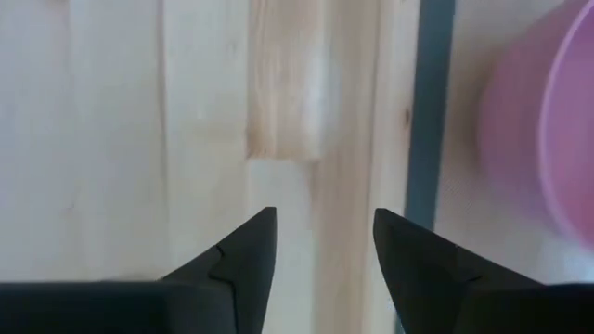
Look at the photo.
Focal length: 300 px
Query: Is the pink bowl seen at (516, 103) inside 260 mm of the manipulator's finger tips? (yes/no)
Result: Yes
